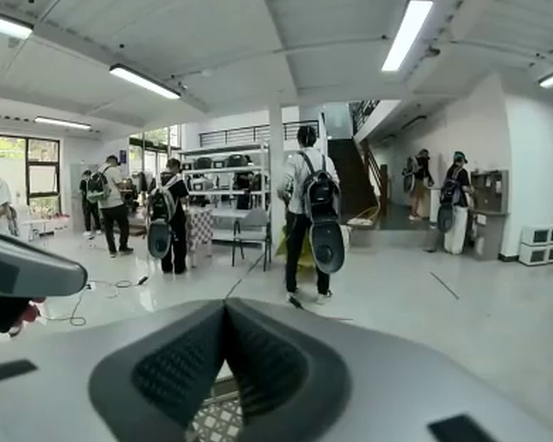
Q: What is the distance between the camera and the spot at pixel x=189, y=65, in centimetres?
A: 235.2 cm.
